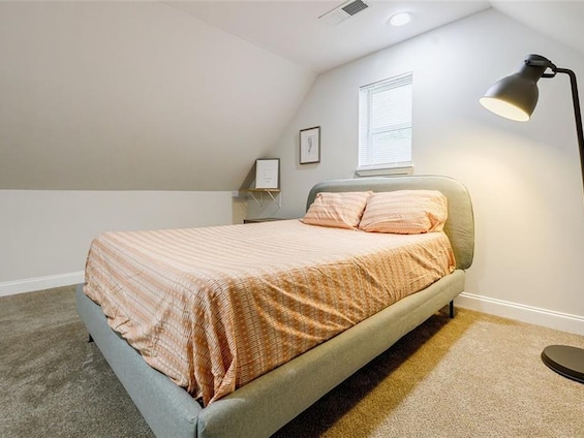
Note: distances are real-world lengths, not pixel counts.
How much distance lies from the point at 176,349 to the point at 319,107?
3.29m

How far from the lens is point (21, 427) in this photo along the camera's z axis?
49.4 inches

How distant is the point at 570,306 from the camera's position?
2.03m

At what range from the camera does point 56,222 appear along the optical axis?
3.26 m

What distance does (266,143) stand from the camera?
4.15m

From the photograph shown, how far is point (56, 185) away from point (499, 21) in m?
4.45

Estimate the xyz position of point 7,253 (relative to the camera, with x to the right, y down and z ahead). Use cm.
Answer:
(-287, 35, 301)

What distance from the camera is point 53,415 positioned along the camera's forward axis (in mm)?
1316

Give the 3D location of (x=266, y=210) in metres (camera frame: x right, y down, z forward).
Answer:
(-0.39, -0.13, 4.46)

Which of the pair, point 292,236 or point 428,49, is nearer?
point 292,236

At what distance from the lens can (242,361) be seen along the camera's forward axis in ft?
3.01

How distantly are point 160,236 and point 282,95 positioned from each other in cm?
244

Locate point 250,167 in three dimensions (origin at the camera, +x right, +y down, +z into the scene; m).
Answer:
(-0.63, -0.78, 4.44)

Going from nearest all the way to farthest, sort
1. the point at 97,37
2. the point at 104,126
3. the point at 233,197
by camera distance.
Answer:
the point at 97,37 < the point at 104,126 < the point at 233,197

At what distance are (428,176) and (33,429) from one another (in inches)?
116

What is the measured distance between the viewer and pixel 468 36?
2.41 m

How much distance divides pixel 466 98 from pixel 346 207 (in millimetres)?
1350

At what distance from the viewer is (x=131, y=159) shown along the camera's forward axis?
3.36 meters

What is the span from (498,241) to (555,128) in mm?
898

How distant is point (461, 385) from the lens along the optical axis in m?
1.47

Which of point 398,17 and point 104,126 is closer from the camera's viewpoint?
point 398,17

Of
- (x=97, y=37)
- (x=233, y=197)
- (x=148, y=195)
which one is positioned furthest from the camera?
(x=233, y=197)

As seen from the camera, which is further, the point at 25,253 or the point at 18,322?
the point at 25,253
